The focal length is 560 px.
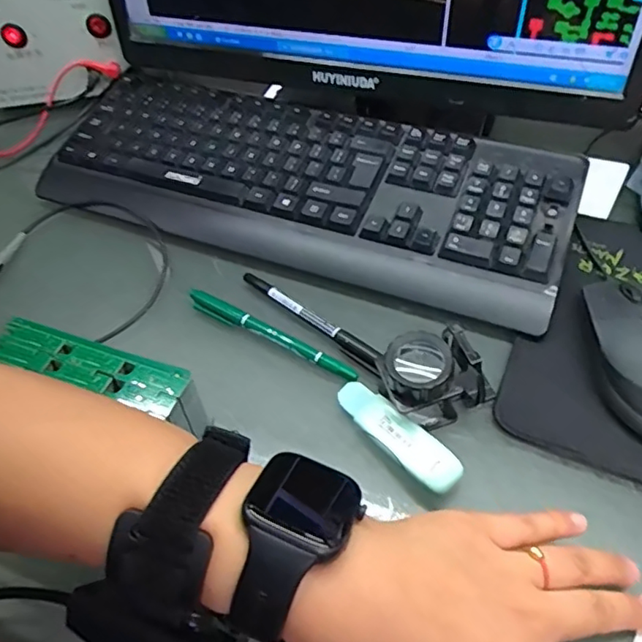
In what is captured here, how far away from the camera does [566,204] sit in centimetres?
42.0

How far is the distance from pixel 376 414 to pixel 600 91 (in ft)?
0.92

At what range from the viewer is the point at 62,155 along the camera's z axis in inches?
19.77

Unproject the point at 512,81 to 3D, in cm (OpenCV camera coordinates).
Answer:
(14.4, -17.9, 42.1)

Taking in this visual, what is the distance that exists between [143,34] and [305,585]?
0.50m

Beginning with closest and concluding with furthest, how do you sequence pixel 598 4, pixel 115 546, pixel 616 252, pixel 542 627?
pixel 115 546
pixel 542 627
pixel 598 4
pixel 616 252

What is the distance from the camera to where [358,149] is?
0.46 meters

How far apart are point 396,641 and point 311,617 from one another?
32 millimetres

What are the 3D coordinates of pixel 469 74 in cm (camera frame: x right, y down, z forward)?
(11.4, -18.9, 43.0)

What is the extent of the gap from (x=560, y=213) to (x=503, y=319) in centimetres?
10.1

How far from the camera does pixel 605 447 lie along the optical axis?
32.9 centimetres

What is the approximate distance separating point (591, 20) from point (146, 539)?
407 mm

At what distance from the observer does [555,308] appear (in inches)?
14.76

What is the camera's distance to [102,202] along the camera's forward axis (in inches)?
18.91

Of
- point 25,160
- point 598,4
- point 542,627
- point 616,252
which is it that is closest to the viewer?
point 542,627

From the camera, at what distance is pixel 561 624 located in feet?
0.78

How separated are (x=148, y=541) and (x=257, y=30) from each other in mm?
420

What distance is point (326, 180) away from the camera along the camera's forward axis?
446 millimetres

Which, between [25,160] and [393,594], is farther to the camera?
[25,160]

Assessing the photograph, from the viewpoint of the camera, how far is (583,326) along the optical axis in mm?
368

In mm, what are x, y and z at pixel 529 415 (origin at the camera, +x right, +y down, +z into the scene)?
(128, 58, 344)

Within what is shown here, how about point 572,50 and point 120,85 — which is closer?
point 572,50

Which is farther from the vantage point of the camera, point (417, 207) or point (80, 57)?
point (80, 57)
